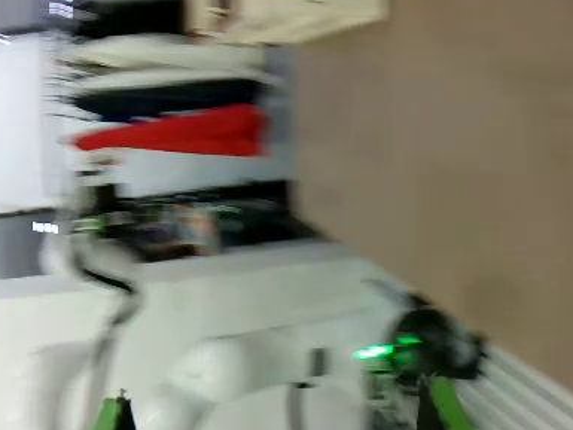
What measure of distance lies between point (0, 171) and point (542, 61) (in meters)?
2.64

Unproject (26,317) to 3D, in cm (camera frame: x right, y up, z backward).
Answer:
(-91.9, -35.6, -171.3)

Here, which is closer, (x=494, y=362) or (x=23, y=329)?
(x=494, y=362)

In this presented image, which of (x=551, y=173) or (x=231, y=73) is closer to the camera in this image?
(x=551, y=173)

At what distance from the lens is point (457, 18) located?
51.4 cm

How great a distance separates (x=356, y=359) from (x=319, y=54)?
539mm

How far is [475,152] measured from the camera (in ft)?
1.70

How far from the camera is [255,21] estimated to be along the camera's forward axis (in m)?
0.67

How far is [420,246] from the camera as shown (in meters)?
0.64

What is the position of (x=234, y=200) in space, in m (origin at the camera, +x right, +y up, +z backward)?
(-0.306, 0.088, -3.140)

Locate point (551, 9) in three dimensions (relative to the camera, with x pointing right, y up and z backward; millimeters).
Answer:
(219, 172, -386)

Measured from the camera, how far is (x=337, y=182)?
2.842 ft

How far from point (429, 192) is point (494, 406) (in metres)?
0.35

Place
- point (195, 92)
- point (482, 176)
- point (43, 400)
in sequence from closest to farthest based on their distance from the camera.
point (482, 176) < point (43, 400) < point (195, 92)

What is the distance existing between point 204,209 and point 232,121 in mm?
1266

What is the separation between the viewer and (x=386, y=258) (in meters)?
0.72

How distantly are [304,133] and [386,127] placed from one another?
1.065 feet

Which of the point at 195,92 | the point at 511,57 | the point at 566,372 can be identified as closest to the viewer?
the point at 566,372

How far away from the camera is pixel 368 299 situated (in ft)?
3.55

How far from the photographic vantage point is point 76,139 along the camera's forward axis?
1917mm

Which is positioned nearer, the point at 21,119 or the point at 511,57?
the point at 511,57

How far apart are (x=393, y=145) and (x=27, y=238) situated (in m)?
3.82

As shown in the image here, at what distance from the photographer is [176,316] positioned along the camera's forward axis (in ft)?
6.41
